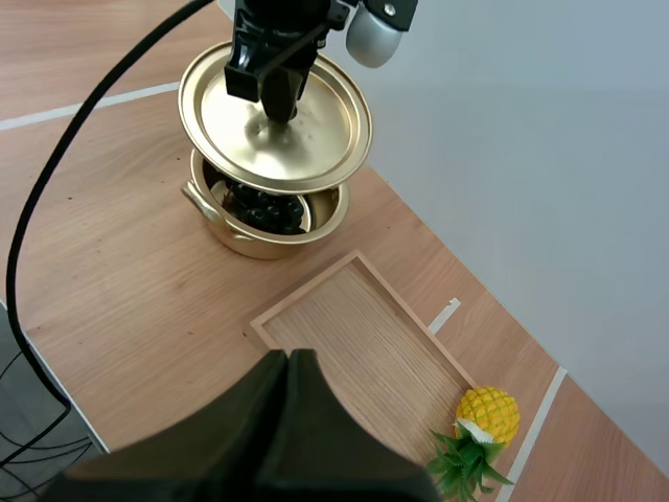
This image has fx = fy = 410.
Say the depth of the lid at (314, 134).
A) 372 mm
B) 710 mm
A

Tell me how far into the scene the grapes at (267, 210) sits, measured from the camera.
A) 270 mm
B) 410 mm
B

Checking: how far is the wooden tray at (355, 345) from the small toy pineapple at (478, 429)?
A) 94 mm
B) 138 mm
B

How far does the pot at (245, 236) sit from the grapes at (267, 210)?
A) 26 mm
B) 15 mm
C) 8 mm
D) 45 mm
D

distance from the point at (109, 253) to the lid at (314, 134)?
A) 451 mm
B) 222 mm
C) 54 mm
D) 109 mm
B

